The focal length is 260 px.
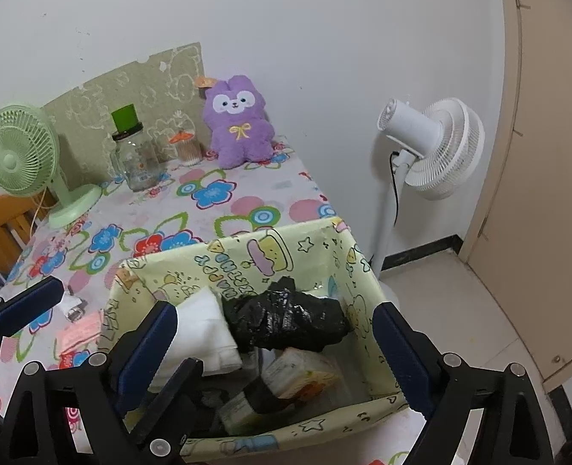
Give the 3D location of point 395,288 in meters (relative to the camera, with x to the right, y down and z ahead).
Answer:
(0.497, 0.254, 1.102)

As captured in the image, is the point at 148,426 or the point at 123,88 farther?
the point at 123,88

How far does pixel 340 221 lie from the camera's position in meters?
0.210

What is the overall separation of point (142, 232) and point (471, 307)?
1273 mm

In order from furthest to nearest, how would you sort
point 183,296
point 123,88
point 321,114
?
point 321,114, point 123,88, point 183,296

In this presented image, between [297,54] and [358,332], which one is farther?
[297,54]

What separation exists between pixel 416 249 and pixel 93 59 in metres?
1.404

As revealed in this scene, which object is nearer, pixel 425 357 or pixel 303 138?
pixel 425 357

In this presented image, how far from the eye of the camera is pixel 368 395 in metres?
0.167

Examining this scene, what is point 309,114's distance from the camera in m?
0.647

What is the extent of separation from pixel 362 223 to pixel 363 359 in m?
0.802

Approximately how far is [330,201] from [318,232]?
0.644 metres

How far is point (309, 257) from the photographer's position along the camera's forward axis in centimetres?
22.6

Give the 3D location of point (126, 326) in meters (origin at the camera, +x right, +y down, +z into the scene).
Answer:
(-0.123, 0.074, 0.167)

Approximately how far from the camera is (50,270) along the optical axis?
0.342 metres

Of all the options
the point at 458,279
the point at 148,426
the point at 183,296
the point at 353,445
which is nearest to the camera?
the point at 148,426

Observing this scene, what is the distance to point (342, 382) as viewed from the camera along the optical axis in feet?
0.592

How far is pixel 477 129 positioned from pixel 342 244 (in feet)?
1.761

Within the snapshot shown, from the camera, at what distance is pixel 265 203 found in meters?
0.415

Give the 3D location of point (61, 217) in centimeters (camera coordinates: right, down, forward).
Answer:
(-52.6, -3.7, 45.0)

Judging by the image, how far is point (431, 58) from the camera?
58.5cm

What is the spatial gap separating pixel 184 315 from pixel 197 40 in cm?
59.1

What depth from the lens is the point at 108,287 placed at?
0.999 feet
